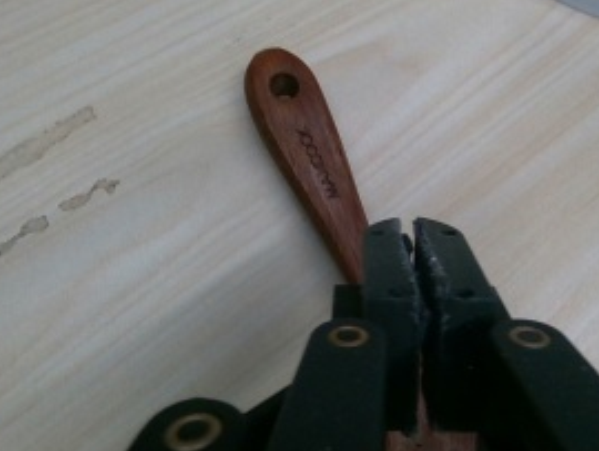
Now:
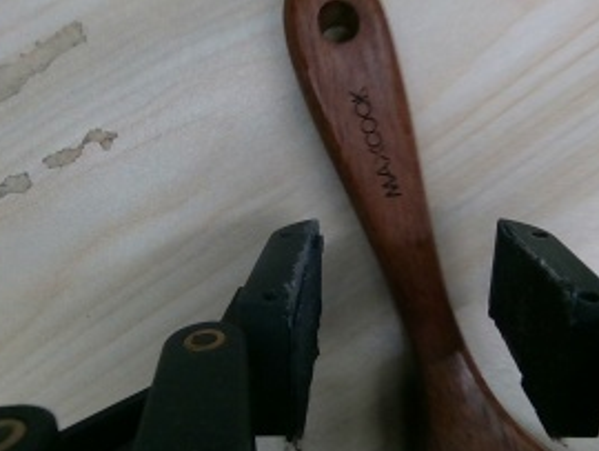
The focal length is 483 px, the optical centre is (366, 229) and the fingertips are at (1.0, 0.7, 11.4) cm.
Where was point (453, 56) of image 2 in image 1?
[370, 109]
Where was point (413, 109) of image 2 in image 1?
[344, 143]
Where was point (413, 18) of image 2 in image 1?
[338, 87]
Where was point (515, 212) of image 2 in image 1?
[430, 211]
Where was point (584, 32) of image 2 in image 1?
[461, 86]
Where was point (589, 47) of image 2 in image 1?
[466, 96]
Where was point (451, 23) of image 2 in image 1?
[366, 87]
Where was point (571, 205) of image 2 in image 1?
[472, 203]
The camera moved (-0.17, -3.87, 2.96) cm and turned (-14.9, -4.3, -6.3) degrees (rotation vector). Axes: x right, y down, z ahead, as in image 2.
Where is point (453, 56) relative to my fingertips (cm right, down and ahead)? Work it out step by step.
Same point in image 1: (370, 109)
Lens distortion: small
With the camera's turn undone = (370, 109) rotated by (14.9, 4.3, 6.3) degrees = (431, -34)
Disparity in y = -34 − 56 = -90 px
Pixels from centre = -34 − 229 = -263 px
Depth = (focal length × move down − pixels from centre × move ahead) ÷ disparity = (483 × (-3.87) − (-263) × 2.96) ÷ (-90) = (-1869.21 − (-778.48)) ÷ (-90) = -1090.73 ÷ (-90) = 12.1 cm
Right of the camera = (x − centre x) × depth ÷ focal length = (453 − 366) × 12.1 ÷ 483 = 2.2 cm
Down from the camera = (y − centre y) × depth ÷ focal length = (56 − 229) × 12.1 ÷ 483 = -4.3 cm
From the fingertips = (right, down, depth) − fingertips = (2.2, -4.3, 12.1) − (1.0, 0.7, 11.4) = (1.2, -5.0, 0.7) cm
Between the fingers? no
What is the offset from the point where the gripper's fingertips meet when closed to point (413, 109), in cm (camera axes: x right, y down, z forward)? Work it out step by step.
Same point in image 1: (344, 143)
Lens distortion: small
With the camera's turn undone = (344, 143) rotated by (14.9, 4.3, 6.3) degrees = (398, 4)
Disparity in y = 4 − 109 = -105 px
Pixels from centre = 4 − 229 = -225 px
Depth = (focal length × move down − pixels from centre × move ahead) ÷ disparity = (483 × (-3.87) − (-225) × 2.96) ÷ (-105) = (-1869.21 − (-666)) ÷ (-105) = -1203.21 ÷ (-105) = 11.5 cm
Right of the camera = (x − centre x) × depth ÷ focal length = (413 − 366) × 11.5 ÷ 483 = 1.1 cm
Down from the camera = (y − centre y) × depth ÷ focal length = (109 − 229) × 11.5 ÷ 483 = -2.9 cm
From the fingertips = (right, down, depth) − fingertips = (1.1, -2.9, 11.5) − (1.0, 0.7, 11.4) = (0.1, -3.6, 0.1) cm
Between the fingers? no
